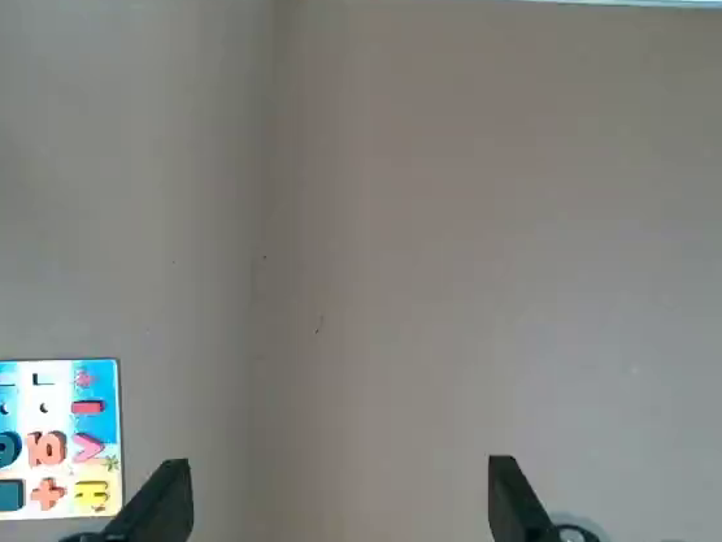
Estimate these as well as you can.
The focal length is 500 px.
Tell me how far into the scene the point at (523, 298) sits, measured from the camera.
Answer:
576 millimeters
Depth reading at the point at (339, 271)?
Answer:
576 millimeters
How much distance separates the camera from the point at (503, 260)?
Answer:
577 millimeters
